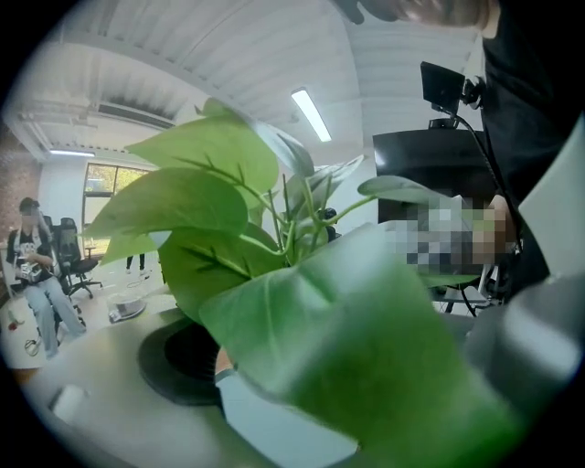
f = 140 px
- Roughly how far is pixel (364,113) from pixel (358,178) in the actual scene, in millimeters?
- about 1272 millimeters
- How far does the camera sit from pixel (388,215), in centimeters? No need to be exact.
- about 85 centimeters
